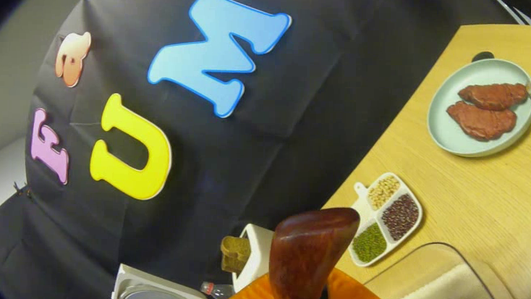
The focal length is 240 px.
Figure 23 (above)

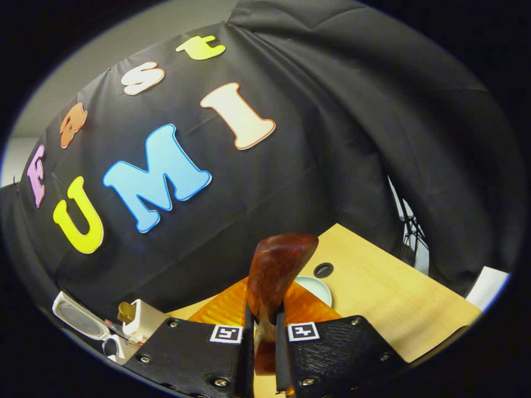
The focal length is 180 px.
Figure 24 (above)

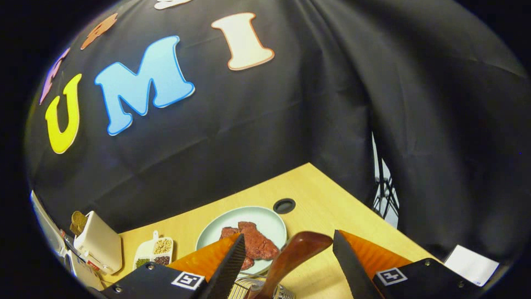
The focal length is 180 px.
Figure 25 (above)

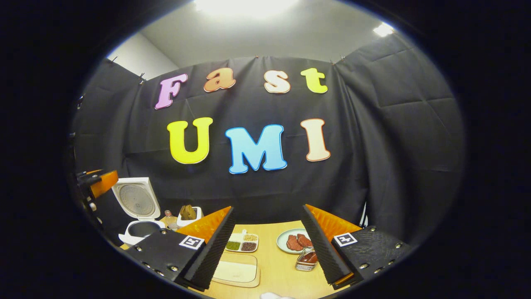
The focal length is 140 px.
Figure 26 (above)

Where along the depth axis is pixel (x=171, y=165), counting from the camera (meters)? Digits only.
0.733
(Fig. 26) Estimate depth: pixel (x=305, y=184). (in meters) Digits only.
0.818
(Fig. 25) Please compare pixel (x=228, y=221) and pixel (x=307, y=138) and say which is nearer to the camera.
pixel (x=228, y=221)
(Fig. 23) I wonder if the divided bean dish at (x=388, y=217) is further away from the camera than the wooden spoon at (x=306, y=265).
Yep
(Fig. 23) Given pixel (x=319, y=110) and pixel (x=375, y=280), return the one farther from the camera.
pixel (x=319, y=110)
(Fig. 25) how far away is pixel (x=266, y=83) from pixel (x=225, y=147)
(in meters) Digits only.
0.284
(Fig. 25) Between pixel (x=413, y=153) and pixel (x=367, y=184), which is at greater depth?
pixel (x=367, y=184)
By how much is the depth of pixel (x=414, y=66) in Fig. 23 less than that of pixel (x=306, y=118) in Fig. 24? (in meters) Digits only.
0.092
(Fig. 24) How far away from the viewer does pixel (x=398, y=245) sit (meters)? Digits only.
0.724
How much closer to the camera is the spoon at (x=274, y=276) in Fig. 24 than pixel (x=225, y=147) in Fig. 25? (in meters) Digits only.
0.513
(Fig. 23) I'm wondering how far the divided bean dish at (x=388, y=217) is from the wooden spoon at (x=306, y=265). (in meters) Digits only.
0.341
